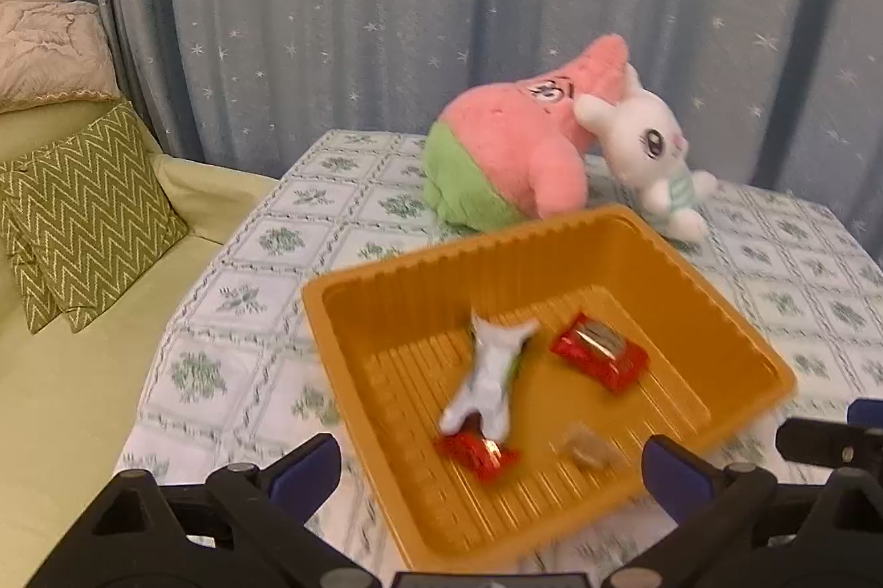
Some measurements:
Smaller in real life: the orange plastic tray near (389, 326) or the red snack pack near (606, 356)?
the red snack pack
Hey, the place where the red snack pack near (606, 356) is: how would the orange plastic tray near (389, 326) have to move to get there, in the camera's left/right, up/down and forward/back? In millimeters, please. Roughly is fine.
152 mm to the right / 21 mm down / 11 mm back
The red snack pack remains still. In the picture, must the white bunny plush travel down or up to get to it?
down
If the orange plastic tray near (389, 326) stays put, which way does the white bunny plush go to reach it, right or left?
left
